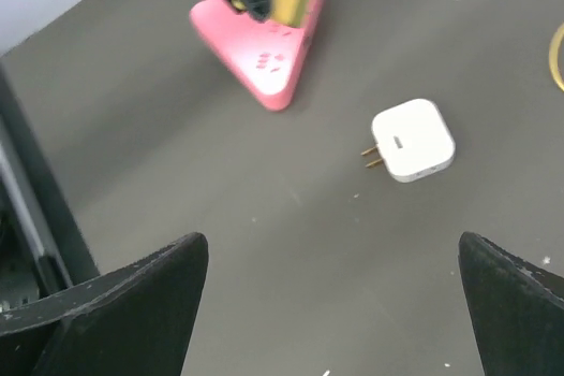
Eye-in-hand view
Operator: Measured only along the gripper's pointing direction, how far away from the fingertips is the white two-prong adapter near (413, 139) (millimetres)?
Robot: about 177 mm
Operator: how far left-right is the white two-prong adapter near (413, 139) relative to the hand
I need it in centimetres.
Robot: right: 6.3 cm
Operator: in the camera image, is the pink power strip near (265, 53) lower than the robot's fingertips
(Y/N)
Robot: N
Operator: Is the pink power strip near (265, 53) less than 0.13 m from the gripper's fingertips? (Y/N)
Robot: N
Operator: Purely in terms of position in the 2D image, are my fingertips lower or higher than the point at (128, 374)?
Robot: higher
